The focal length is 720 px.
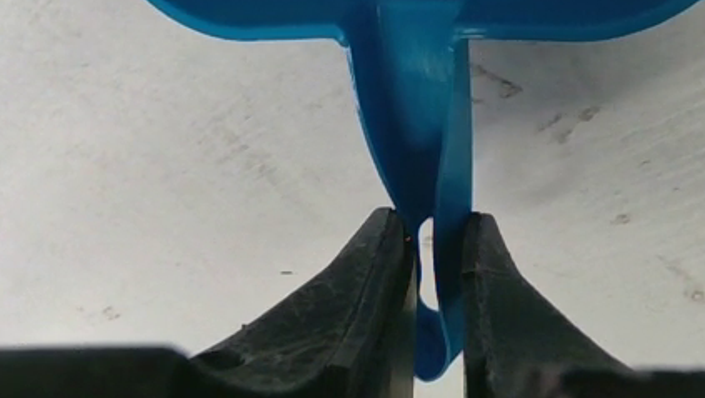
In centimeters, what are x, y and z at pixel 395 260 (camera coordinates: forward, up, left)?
(11.5, -1.0, -0.7)

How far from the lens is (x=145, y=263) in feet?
0.844

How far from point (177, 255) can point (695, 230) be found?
0.162 m

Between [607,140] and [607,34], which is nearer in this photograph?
[607,34]

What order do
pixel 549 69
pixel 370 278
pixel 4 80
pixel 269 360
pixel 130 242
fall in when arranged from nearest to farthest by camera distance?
pixel 269 360, pixel 370 278, pixel 549 69, pixel 4 80, pixel 130 242

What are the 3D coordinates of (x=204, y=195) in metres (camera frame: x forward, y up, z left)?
(0.222, 0.001, 0.042)

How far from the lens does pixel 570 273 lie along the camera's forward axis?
199mm

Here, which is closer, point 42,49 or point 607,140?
point 607,140

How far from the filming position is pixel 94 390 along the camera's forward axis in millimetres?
36

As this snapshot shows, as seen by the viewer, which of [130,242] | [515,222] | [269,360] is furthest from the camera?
[130,242]

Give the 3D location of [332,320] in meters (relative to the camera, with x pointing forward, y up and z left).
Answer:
(0.091, -0.015, 0.002)

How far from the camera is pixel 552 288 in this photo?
0.676 feet

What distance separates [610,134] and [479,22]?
0.186ft

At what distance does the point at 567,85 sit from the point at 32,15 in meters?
0.133

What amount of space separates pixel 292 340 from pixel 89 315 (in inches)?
9.11

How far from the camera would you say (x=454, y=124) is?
13.1 cm

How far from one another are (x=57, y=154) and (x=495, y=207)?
13.1cm

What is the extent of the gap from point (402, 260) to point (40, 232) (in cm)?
18.2

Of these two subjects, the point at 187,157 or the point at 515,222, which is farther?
the point at 187,157

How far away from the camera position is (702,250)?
178 mm

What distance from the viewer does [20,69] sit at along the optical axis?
0.206 metres

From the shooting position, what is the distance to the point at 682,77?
144 millimetres

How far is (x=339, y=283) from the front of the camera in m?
0.104
